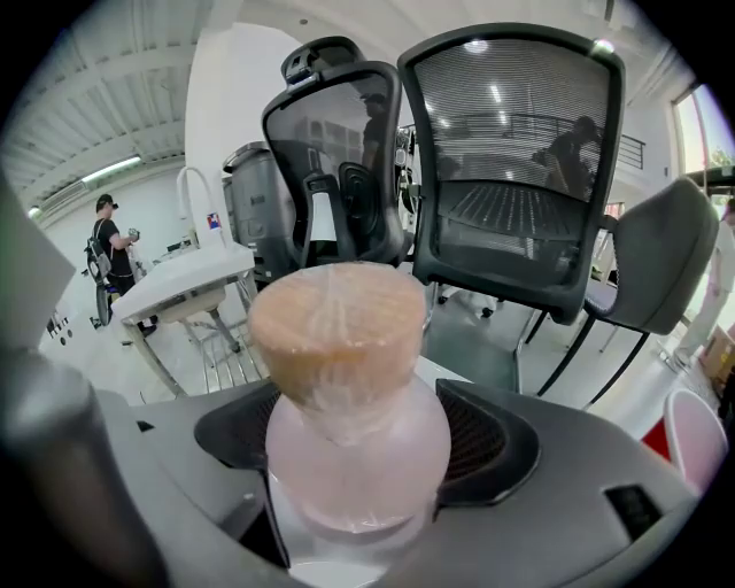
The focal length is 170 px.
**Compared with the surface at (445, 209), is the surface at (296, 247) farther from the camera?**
yes

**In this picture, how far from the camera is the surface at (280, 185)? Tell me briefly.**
About 792 millimeters from the camera.

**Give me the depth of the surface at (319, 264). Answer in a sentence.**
The depth is 616 millimeters.

